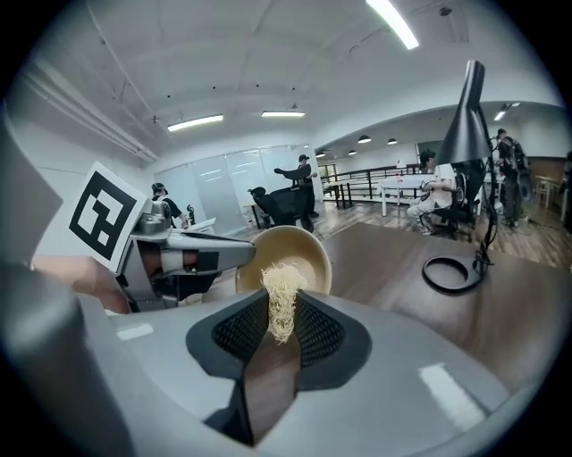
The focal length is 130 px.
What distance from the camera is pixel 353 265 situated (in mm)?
375

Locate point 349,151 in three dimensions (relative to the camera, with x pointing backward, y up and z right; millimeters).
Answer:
(-4950, 3067, 2691)

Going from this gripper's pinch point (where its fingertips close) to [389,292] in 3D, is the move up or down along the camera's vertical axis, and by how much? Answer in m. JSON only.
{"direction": "down", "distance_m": 0.103}

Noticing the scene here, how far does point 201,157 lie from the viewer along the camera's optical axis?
127.08 inches

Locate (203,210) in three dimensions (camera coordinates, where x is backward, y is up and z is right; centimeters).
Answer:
(-347.0, 40.1, -229.2)

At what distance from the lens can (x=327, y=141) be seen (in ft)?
13.166

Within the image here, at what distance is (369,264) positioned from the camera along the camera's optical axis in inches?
14.01

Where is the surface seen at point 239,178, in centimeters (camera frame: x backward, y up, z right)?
(-375.9, 133.9, -131.4)

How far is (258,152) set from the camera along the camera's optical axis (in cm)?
384.0

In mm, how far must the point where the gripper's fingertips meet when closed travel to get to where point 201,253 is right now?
79

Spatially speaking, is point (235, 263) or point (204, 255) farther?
point (235, 263)

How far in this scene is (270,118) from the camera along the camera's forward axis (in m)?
3.690

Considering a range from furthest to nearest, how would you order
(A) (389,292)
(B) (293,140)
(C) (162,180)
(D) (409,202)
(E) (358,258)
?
1. (B) (293,140)
2. (C) (162,180)
3. (D) (409,202)
4. (E) (358,258)
5. (A) (389,292)

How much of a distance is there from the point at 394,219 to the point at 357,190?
2258mm

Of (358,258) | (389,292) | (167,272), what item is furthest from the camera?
(358,258)

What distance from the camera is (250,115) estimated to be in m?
3.357

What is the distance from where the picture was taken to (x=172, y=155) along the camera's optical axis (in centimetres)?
287.0

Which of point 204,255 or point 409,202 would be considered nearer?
point 204,255

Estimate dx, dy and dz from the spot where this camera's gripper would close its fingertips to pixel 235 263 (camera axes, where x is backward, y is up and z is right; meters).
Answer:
(-0.039, 0.008, -0.049)

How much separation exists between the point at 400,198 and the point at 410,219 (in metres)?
1.131

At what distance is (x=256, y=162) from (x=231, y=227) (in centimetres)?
212.7

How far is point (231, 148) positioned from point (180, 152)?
4.829 ft

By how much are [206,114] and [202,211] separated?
8.730ft

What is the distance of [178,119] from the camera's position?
7.369 feet

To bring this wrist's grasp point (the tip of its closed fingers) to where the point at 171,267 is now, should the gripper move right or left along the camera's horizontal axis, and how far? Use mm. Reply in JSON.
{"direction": "left", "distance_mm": 102}

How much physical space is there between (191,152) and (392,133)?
654.2 centimetres

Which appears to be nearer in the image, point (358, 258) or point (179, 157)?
point (358, 258)
